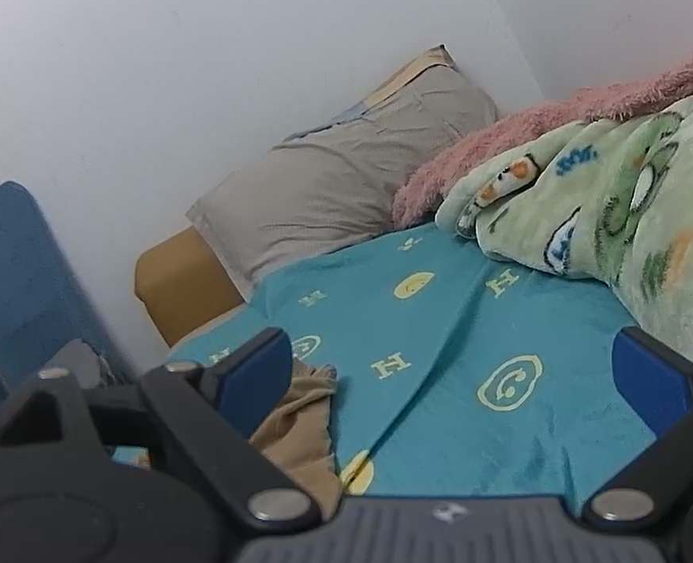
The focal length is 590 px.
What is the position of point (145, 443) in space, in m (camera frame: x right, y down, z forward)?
(-0.034, 0.028, 0.093)

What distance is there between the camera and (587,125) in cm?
72.9

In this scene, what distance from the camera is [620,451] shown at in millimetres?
384

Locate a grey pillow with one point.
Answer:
(349, 174)

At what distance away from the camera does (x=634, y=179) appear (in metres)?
0.504

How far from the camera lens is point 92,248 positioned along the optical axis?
1.442 meters

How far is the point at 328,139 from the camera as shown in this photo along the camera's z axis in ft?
4.018

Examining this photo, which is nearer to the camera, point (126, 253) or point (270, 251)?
point (270, 251)

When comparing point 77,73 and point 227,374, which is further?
point 77,73

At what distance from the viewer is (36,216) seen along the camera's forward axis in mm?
1407

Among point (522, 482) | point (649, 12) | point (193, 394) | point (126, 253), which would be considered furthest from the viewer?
point (126, 253)

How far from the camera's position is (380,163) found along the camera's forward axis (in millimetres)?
1185

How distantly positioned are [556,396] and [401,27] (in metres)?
1.095

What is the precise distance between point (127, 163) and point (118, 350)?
500 millimetres

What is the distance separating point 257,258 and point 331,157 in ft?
0.844

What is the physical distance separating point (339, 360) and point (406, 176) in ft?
1.770

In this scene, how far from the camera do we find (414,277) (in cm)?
91.5

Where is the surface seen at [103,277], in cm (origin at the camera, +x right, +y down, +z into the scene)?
(-64.7, 0.7, 146.3)
